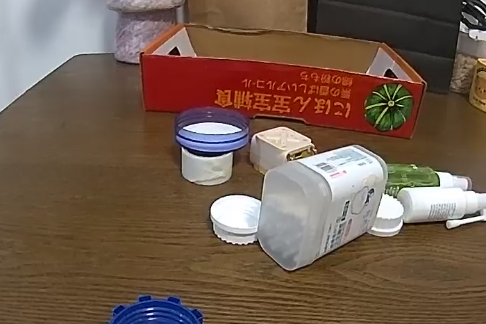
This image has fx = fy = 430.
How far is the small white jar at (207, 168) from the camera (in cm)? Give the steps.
Real size ~ 4.2 cm
Edge pixels: (181, 166), (232, 170)
Apparent size = sqrt((232 - 181)**2 + (170 - 166)**2) = 51 px
Depth = focal length * real size / apparent size = 430 * 4.2 / 51 = 35.4 cm
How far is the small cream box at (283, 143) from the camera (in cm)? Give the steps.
Real size ~ 5.2 cm
Edge pixels: (249, 157), (304, 135)
Apparent size = sqrt((304 - 249)**2 + (157 - 135)**2) = 59 px
Depth = focal length * real size / apparent size = 430 * 5.2 / 59 = 37.9 cm
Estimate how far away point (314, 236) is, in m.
0.249
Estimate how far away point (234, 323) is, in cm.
23.4
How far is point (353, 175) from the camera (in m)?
0.249
